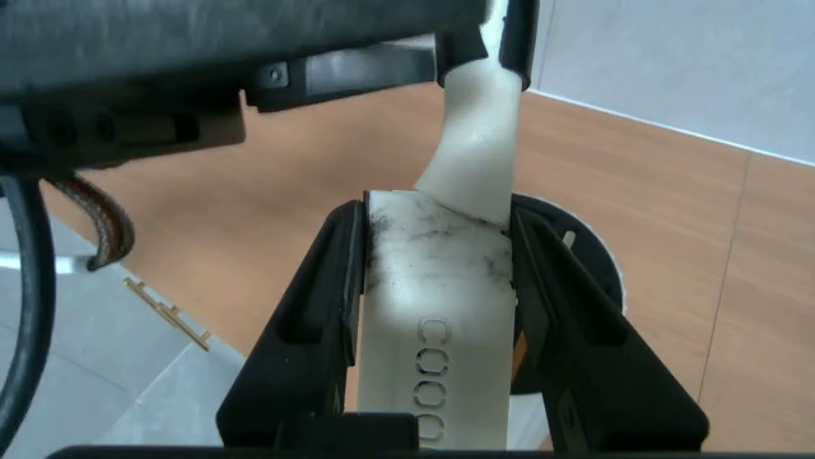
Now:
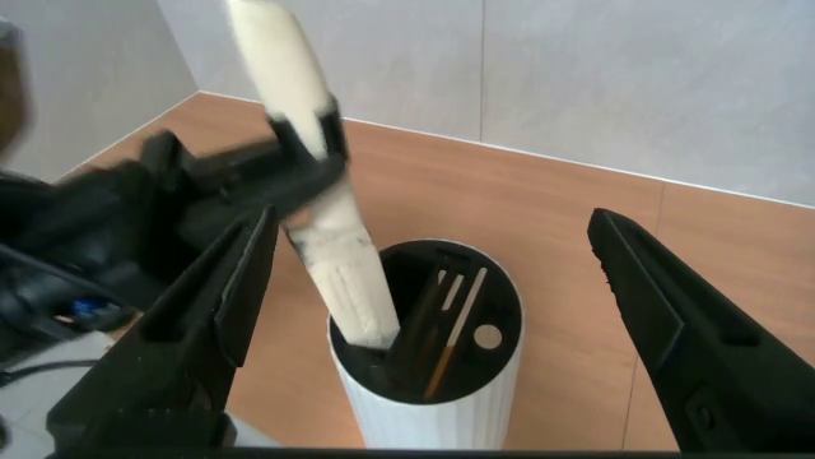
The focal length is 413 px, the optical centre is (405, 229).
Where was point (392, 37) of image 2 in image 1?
out of view
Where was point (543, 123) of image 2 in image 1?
[616, 73]
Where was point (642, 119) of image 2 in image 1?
[741, 74]
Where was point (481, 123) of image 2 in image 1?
[542, 69]
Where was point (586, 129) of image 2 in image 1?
[667, 83]
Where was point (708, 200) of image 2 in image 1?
[803, 176]
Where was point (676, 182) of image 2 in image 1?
[765, 153]
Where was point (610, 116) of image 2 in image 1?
[701, 69]
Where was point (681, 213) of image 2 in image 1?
[769, 188]
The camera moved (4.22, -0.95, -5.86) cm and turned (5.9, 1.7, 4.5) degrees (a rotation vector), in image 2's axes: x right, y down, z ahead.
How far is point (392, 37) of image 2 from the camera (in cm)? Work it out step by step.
Match in image 1: out of view, so can't triangulate
Depth by eye ~ 69.4 cm
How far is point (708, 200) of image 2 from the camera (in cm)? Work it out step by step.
Match in image 1: (803, 176)
Lens distortion: too large to triangulate
Depth by eye ~ 58.9 cm
